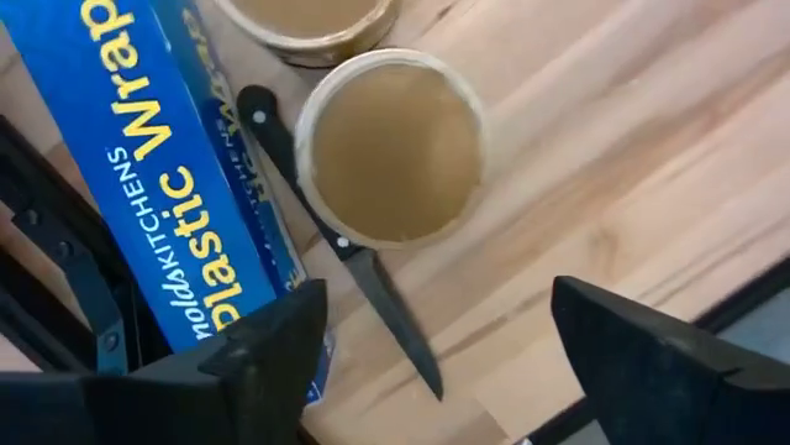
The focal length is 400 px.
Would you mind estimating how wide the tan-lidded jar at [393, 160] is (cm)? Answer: 5.6 cm
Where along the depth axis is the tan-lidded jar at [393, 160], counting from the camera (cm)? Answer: 11.8 cm
